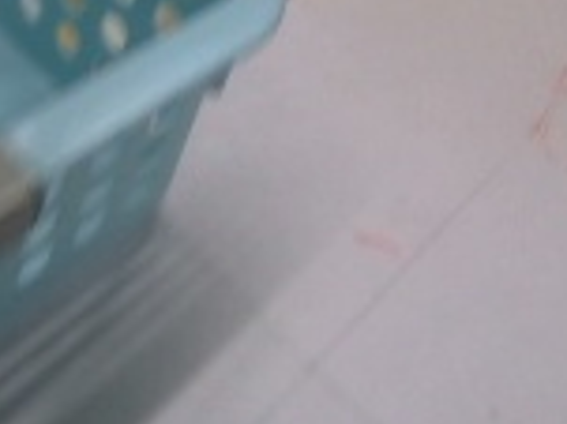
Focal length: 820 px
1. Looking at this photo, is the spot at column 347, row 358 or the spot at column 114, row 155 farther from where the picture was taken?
the spot at column 347, row 358
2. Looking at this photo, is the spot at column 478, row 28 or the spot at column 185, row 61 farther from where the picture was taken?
the spot at column 478, row 28
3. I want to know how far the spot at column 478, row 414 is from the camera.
20.9 cm
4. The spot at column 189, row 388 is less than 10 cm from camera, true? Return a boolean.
false
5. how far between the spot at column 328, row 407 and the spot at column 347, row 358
1.4 cm
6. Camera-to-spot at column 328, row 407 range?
20.1 cm
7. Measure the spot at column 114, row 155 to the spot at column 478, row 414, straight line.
11.4 cm
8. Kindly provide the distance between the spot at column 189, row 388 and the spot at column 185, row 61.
8.8 cm
